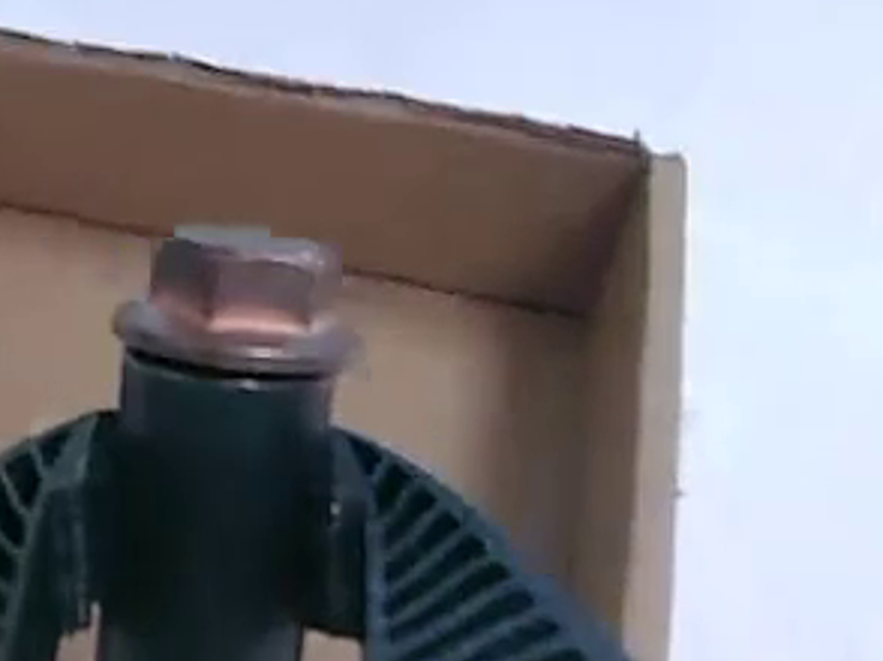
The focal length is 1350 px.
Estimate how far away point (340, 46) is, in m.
0.332
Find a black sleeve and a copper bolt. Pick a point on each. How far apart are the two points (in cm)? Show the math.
Black sleeve: at (196, 554), depth: about 11.7 cm
Copper bolt: at (229, 301), depth: about 11.6 cm
Gap across the image: about 2.2 cm
Depth gap = 11.7 - 11.6 = 0.1 cm
Straight-line distance = sqrt(gap across the image^2 + depth gap^2) = sqrt(2.2^2 + 0.1^2) = 2.2 cm
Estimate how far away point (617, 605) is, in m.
0.181
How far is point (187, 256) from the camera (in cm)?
11.8
